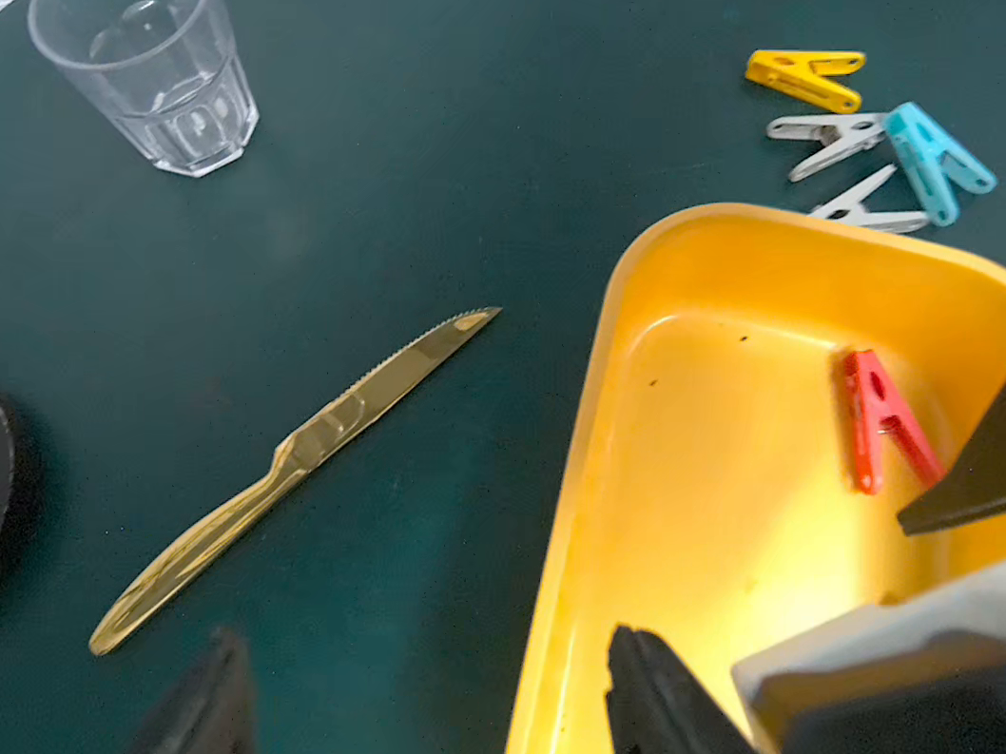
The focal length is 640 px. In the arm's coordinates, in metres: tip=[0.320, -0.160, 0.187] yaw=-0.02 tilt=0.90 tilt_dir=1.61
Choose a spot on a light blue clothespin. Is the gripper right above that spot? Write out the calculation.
Light blue clothespin: pixel (934, 158)
Going straight down, the gripper lands at: (475, 643)
Error right in the picture: about 0.222 m
Error up in the picture: about 0.192 m
Picture right, in the arm's axes = (cos(yaw), sin(yaw)) = (cos(-0.02), sin(-0.02)) = (1.000, -0.020)
Picture up, in the arm's axes = (-sin(yaw), cos(yaw)) = (0.020, 1.000)
Move = error right * picture right + error up * picture up = 0.222 * (1.000, -0.020) + 0.192 * (0.020, 1.000) = (0.226, 0.188) m
New position = tip + move = (0.320, -0.160) + (0.226, 0.188) = (0.546, 0.028) m
Length of the move = sqrt(0.226^2 + 0.188^2) = 0.294 m
Lined up (within 0.02 m)? 0.294 >= 0.02, so no
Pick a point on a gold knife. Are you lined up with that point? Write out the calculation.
Gold knife: pixel (296, 463)
Going straight down, the gripper lands at: (475, 643)
Error right in the picture: about -0.077 m
Error up in the picture: about 0.067 m
Picture right, in the arm's axes = (cos(yaw), sin(yaw)) = (cos(-0.02), sin(-0.02)) = (1.000, -0.020)
Picture up, in the arm's axes = (-sin(yaw), cos(yaw)) = (0.020, 1.000)
Move = error right * picture right + error up * picture up = -0.077 * (1.000, -0.020) + 0.067 * (0.020, 1.000) = (-0.076, 0.069) m
New position = tip + move = (0.320, -0.160) + (-0.076, 0.069) = (0.244, -0.091) m
Length of the move = sqrt((-0.076)^2 + 0.069^2) = 0.103 m
Lined up (within 0.02 m)? 0.103 >= 0.02, so no
